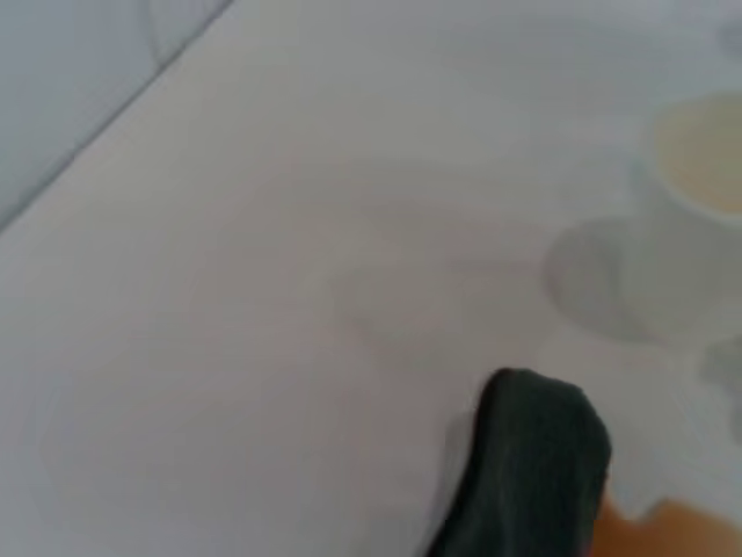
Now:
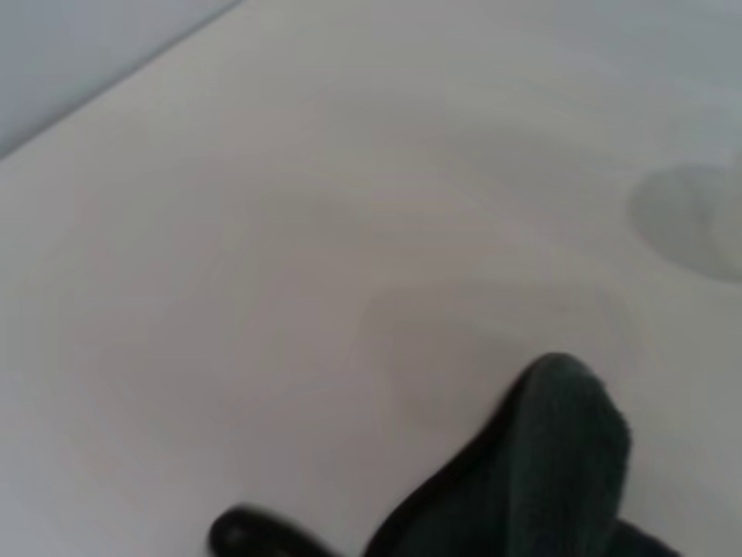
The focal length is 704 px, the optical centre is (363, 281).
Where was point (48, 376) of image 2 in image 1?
[40, 530]
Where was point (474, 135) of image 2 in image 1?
[419, 205]
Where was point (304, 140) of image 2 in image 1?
[256, 234]
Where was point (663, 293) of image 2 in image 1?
[614, 351]
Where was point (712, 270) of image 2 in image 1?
[657, 321]
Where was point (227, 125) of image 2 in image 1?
[179, 228]
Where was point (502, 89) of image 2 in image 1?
[440, 152]
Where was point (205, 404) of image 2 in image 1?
[196, 537]
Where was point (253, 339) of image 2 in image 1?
[233, 460]
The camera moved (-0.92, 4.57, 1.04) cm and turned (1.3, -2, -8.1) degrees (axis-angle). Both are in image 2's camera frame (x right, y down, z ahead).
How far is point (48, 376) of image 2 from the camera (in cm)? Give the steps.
Match in image 1: (40, 530)
Lens distortion: small
Without the rotation = (40, 530) rotated by (-1.3, 2, 8.1) degrees = (34, 498)
Shift in y = 498 − 376 = 122 px
Pixels from centre = 498 − 281 = 217 px
Depth = (focal length × move down − pixels from centre × move ahead) ÷ shift = (704 × 4.57 − 217 × 1.04) ÷ 122 = (3217.28 − 225.68) ÷ 122 = 2991.6 ÷ 122 = 24.5 cm
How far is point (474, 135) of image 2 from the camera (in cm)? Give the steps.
Match in image 1: (419, 205)
Lens distortion: small
Without the rotation = (419, 205) rotated by (-1.3, 2, 8.1) degrees = (453, 231)
Shift in y = 231 − 135 = 96 px
Pixels from centre = 231 − 281 = -50 px
Depth = (focal length × move down − pixels from centre × move ahead) ÷ shift = (704 × 4.57 − (-50) × 1.04) ÷ 96 = (3217.28 − (-52)) ÷ 96 = 3269.28 ÷ 96 = 34.1 cm
